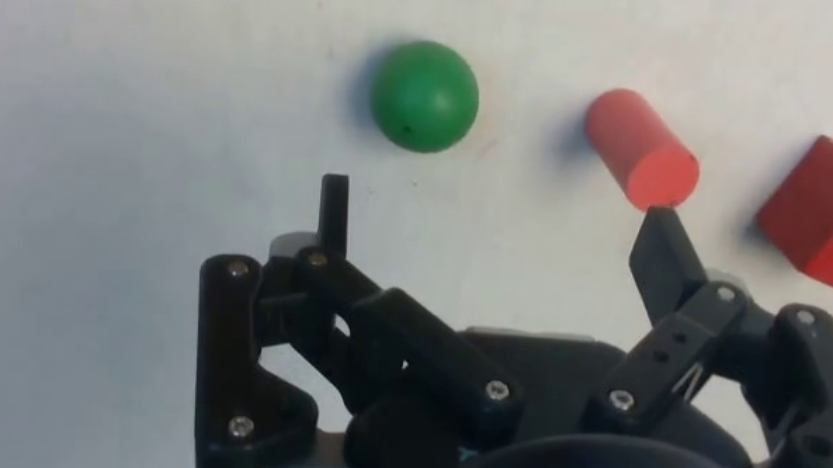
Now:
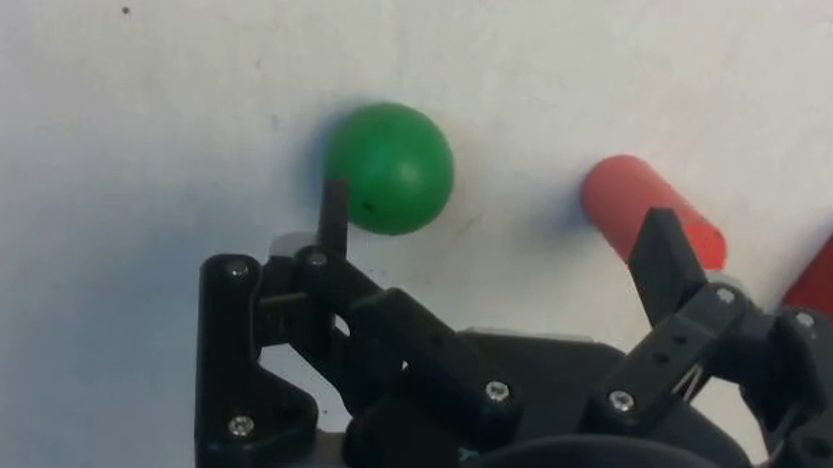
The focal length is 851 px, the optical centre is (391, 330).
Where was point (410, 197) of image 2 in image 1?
[442, 121]
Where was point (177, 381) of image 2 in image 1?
hidden
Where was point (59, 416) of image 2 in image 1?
[143, 299]
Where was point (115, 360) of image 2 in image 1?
[191, 253]
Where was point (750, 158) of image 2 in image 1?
[731, 94]
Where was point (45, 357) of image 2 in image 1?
[134, 249]
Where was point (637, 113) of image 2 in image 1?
[635, 53]
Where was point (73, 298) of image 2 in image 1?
[159, 200]
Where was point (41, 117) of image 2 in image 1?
[140, 46]
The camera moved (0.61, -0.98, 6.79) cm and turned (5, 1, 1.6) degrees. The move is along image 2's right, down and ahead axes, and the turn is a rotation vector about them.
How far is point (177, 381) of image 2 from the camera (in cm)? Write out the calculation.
Match in image 1: hidden, so can't triangulate
Depth ≈ 34.6 cm
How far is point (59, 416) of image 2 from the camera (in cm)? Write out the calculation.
Match in image 1: (143, 299)
Lens distortion: small
With the camera's turn undone = (143, 299) rotated by (-5, -1, -1.6) degrees = (127, 381)
Parallax in x = 127 − 59 = 68 px
Pixels from centre = 127 − 391 = -264 px
Depth = (focal length × move right − pixels from centre × move ahead) / parallax = (851 × 0.61 − (-264) × 6.79) / 68 = (519.11 − (-1792.56)) / 68 = 2311.67 / 68 = 34.0 cm
